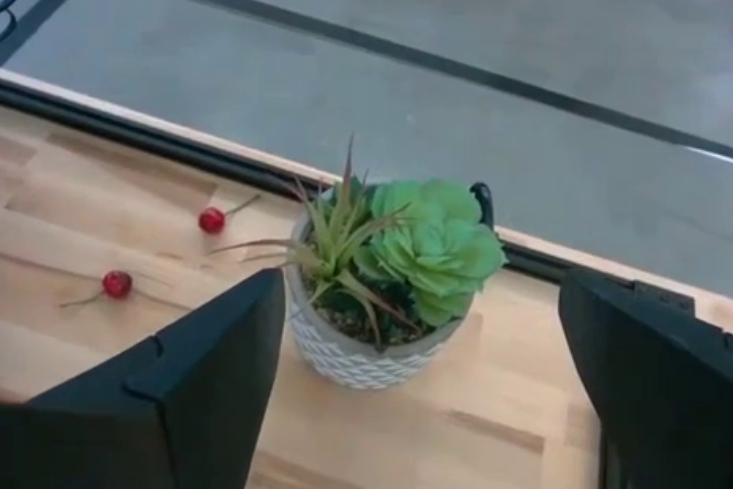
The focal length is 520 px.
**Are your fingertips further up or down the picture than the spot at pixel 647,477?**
Up

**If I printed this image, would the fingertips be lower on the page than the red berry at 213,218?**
Yes

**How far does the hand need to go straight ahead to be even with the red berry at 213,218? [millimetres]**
330 millimeters

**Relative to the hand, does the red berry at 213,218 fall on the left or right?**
Left

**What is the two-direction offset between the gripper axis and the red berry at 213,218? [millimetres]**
Left: 167 millimeters; down: 119 millimeters

